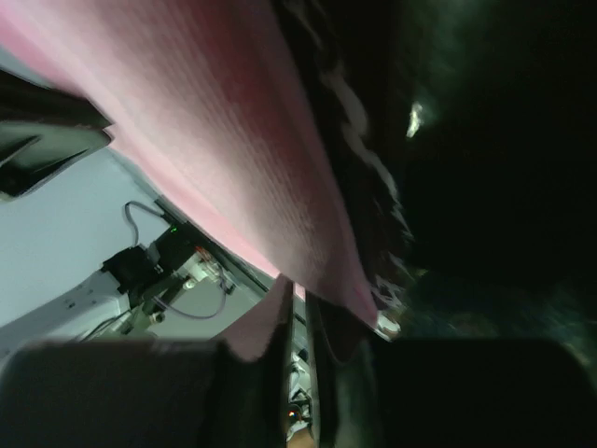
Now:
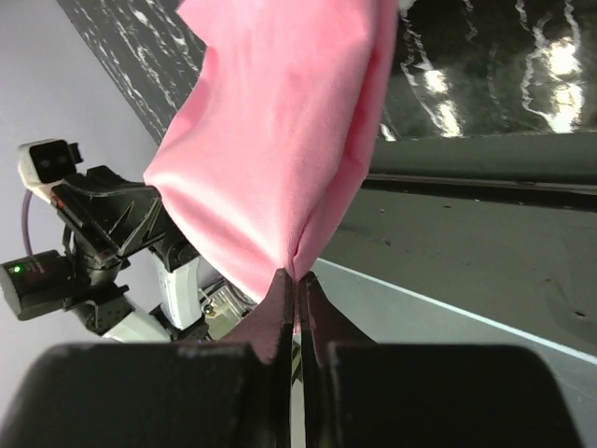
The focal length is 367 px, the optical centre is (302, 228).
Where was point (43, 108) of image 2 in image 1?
out of view
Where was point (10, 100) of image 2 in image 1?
out of view
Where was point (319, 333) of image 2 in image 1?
on the gripper
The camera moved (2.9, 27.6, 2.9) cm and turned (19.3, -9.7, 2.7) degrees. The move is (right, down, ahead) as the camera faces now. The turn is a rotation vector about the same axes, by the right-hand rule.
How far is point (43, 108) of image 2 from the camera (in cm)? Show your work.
Match in image 1: out of view, so can't triangulate
Estimated depth ≈ 67.5 cm
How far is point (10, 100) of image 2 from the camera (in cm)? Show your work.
Match in image 1: out of view, so can't triangulate
Estimated depth ≈ 64.7 cm
